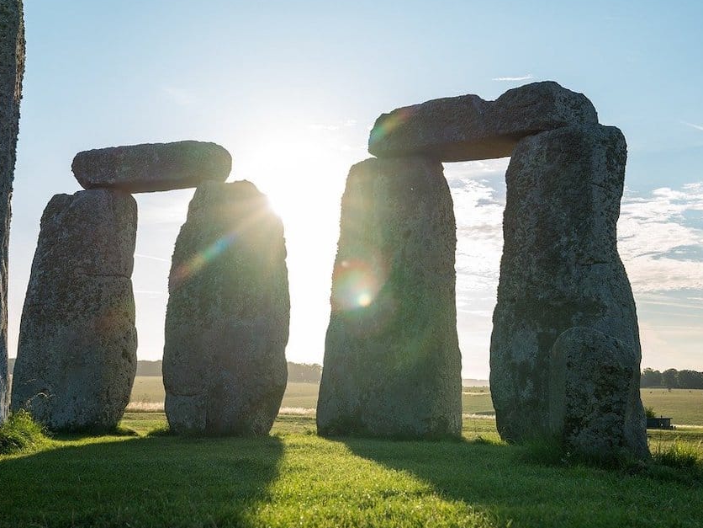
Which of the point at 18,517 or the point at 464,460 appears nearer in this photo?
the point at 18,517

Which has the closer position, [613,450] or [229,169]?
[613,450]

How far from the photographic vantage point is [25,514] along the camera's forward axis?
6.43 m

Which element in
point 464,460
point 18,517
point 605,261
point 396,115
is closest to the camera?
point 18,517

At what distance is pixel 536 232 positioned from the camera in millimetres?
14507

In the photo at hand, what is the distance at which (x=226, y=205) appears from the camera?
16428 millimetres

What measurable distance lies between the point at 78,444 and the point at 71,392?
4.17 meters

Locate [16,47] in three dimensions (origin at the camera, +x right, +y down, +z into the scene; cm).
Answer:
(-498, -322, 1152)

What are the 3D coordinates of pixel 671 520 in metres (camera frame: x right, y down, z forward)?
(2.63, 2.11, 6.53)

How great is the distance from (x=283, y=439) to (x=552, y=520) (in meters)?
8.83

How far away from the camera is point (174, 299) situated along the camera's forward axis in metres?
16.1

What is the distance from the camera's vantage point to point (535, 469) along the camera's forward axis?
944 centimetres

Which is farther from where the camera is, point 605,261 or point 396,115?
point 396,115

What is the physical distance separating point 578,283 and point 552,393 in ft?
13.1

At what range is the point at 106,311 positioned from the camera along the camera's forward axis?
696 inches

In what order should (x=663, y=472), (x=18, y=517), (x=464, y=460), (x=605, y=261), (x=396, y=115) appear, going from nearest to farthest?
(x=18, y=517) < (x=663, y=472) < (x=464, y=460) < (x=605, y=261) < (x=396, y=115)

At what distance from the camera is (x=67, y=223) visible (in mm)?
17996

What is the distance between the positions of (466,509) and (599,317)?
7554 mm

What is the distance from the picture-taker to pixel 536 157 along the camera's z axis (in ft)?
48.4

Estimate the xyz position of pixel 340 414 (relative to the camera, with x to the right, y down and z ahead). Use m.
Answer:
(-0.23, 3.06, 15.95)

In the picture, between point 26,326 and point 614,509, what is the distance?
47.9 feet

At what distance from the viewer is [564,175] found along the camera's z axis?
14.3 m

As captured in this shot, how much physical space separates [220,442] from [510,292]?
5950 mm
